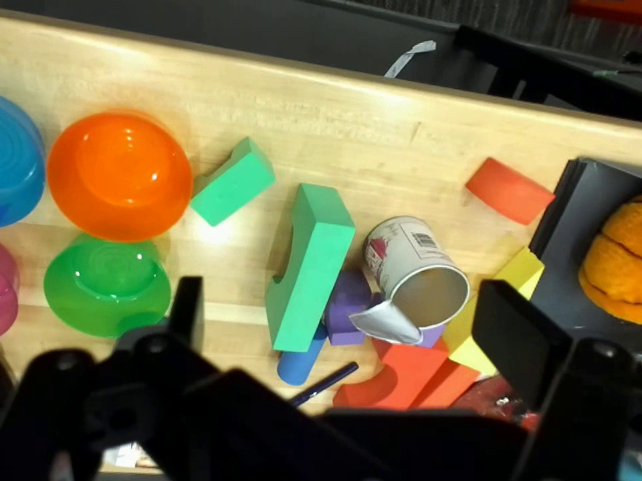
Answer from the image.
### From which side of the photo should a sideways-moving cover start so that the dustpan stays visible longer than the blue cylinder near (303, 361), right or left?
left

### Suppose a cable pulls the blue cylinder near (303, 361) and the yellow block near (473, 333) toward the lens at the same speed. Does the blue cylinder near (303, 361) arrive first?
no

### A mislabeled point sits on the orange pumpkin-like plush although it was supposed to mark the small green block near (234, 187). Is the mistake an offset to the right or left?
right

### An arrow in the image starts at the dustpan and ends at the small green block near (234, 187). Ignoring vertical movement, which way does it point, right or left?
left

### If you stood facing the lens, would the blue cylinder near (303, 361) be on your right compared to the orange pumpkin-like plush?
yes

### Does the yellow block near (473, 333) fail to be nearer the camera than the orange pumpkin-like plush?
no

